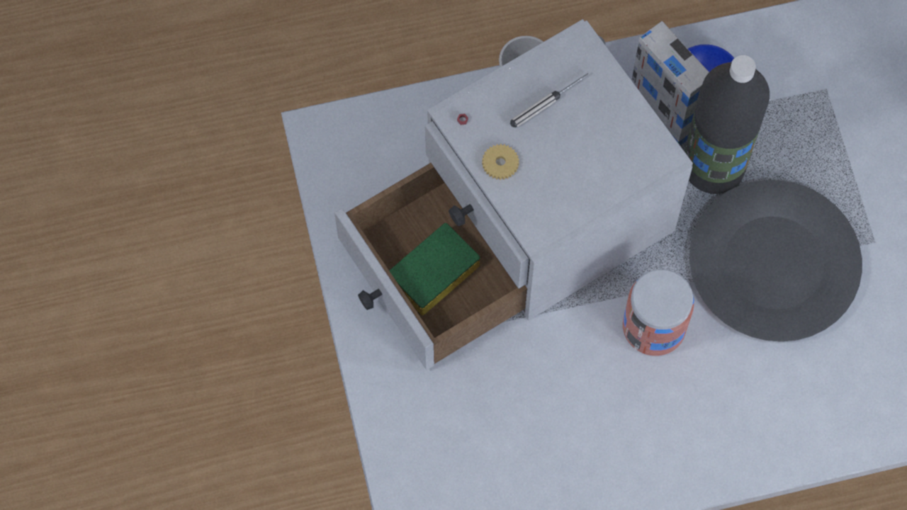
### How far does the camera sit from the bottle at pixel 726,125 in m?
The bottle at pixel 726,125 has a depth from the camera of 2.63 metres.

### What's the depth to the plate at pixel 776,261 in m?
The estimated depth of the plate at pixel 776,261 from the camera is 2.80 metres.

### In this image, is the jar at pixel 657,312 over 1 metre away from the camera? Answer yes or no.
yes

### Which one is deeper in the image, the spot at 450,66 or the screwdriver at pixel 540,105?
Of the screwdriver at pixel 540,105 and the spot at 450,66, the one sitting further away is the spot at 450,66.

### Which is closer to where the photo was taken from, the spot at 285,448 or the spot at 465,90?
The spot at 285,448 and the spot at 465,90 differ in depth, and the closer of them is the spot at 465,90.

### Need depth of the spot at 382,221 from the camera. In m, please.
The spot at 382,221 is at a depth of 2.82 metres.

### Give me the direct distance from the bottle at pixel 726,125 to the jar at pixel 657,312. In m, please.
As the crow flies, the bottle at pixel 726,125 to the jar at pixel 657,312 is 0.26 metres.

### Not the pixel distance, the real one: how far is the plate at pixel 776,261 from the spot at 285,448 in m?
The actual distance between the plate at pixel 776,261 and the spot at 285,448 is close to 1.06 metres.

